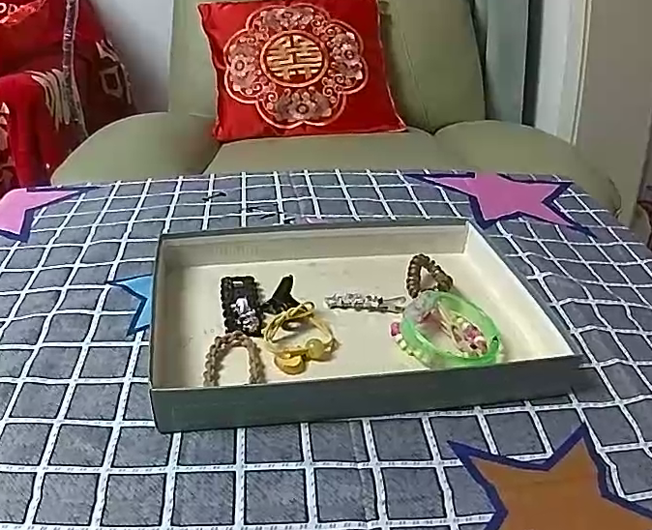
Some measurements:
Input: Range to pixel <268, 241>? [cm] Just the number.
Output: 52.5
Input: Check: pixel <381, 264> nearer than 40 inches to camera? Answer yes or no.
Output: Yes
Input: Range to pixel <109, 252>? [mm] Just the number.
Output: 542
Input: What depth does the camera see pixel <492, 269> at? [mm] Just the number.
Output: 515
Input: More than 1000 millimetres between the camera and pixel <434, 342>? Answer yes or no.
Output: No
